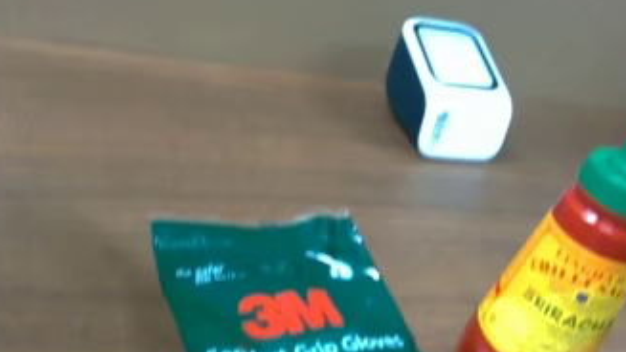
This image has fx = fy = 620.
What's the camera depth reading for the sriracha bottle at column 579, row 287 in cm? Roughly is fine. about 29 cm
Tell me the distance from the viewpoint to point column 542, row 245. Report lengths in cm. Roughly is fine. about 30 cm
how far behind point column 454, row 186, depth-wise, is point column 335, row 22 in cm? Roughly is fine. about 11 cm
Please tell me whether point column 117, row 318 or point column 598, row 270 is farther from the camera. point column 117, row 318
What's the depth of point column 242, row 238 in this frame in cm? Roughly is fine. about 38 cm
